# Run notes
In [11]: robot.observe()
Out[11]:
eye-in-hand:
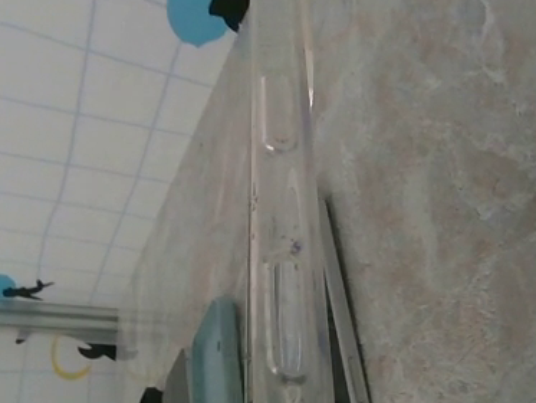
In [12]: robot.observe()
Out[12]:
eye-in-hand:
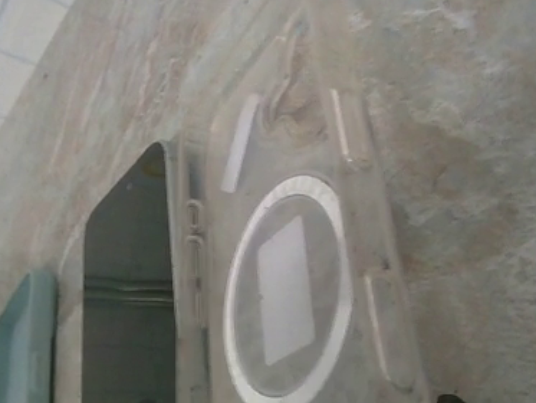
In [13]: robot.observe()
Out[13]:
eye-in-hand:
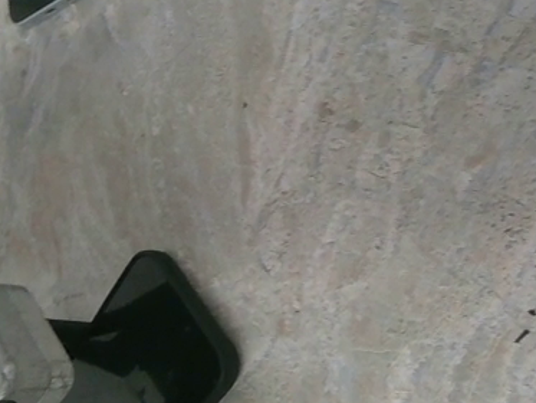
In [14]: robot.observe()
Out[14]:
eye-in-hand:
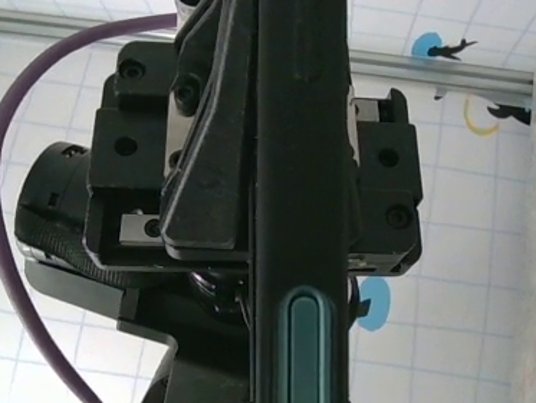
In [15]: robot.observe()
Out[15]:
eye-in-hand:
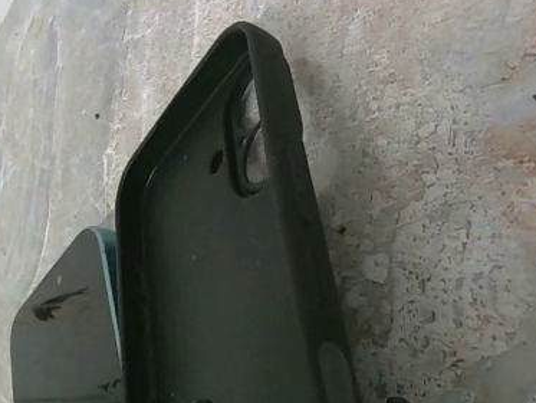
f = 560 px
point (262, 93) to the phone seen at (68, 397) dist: 11 cm
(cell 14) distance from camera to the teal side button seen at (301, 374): 6 cm
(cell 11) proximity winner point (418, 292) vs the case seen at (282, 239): The case seen at (282, 239)
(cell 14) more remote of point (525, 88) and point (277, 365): Point (525, 88)
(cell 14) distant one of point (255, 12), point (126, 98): Point (126, 98)
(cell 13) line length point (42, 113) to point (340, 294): 21 cm
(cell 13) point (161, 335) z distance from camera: 24 cm
